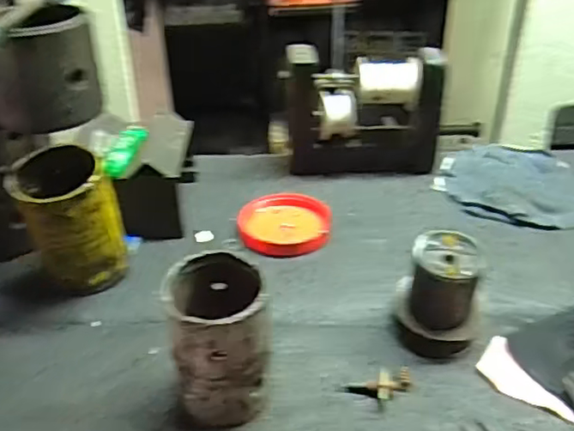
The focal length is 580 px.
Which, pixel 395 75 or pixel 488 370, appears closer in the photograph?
pixel 488 370

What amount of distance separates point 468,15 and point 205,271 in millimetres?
887

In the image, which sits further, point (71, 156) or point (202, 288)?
point (71, 156)

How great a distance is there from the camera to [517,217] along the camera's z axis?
0.600 metres

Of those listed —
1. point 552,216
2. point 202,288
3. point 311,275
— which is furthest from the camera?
point 552,216

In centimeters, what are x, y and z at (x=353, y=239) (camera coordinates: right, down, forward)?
(6.5, 2.4, 58.0)

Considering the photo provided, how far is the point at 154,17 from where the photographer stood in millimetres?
1040

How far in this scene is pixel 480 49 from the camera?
1112 mm

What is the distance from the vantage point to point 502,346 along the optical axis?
0.456m

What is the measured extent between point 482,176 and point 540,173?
64 millimetres

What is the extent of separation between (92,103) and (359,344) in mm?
291

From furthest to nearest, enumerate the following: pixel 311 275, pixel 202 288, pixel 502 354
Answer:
pixel 311 275, pixel 502 354, pixel 202 288

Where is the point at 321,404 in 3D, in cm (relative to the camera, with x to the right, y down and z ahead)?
(2.5, 13.7, 42.5)

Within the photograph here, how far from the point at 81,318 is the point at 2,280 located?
0.108 meters

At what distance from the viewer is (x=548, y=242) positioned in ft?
1.905

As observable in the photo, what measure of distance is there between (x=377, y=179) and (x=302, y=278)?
200mm

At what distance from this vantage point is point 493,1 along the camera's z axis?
1.066m

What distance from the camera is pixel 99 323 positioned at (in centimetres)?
49.3

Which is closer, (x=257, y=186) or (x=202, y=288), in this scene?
(x=202, y=288)

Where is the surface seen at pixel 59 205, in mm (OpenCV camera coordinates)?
(-178, -8, 449)

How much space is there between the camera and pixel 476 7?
1083 millimetres

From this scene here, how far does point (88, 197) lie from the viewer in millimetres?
460

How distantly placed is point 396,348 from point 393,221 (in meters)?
0.171
